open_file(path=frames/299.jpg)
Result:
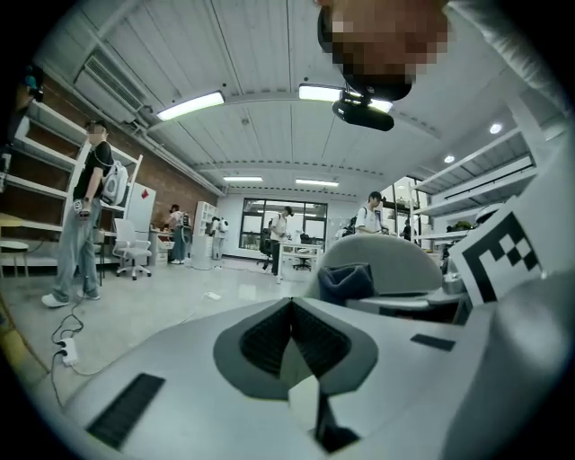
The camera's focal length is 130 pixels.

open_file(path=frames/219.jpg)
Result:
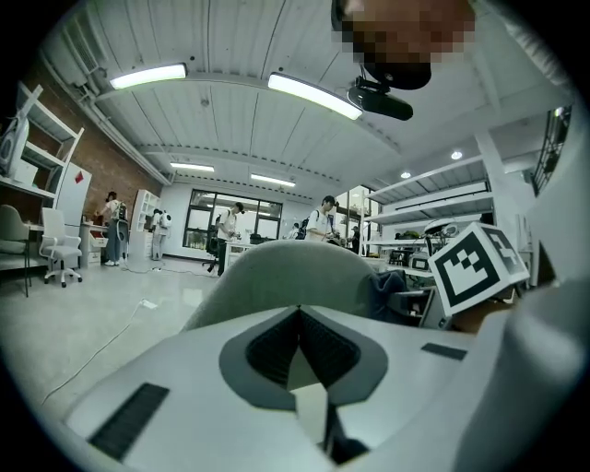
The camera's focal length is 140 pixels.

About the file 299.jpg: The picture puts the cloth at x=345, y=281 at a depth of 0.15m.
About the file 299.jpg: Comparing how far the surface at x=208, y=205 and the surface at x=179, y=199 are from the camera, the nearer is the surface at x=179, y=199.
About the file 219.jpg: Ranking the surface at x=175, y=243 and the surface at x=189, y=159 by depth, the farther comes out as the surface at x=175, y=243.
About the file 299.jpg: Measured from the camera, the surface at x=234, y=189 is 5.16m away.
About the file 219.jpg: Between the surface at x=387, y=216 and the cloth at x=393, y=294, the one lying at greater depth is the surface at x=387, y=216.
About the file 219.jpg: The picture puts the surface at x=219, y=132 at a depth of 2.25m.
